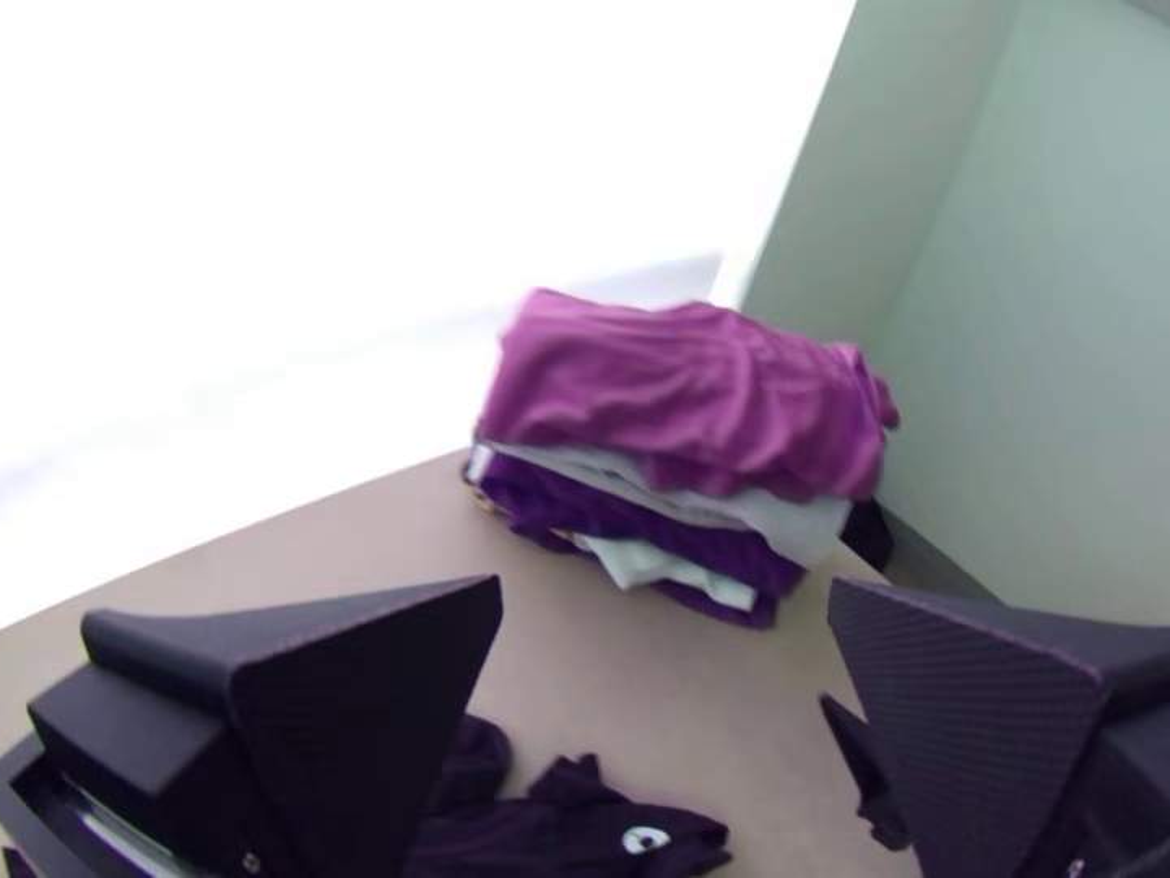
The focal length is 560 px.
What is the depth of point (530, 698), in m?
0.399
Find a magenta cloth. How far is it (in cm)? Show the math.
Pixel: (741, 407)
Edges: (502, 345), (881, 453)
Span in pixels = √((881 − 502)² + (453 − 345)²) = 394 px
True span ≈ 30.9 cm
Distance = focal length × true span ÷ span in pixels = 560 × 30.9 ÷ 394 = 43.9 cm
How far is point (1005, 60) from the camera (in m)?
1.111
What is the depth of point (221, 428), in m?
0.443
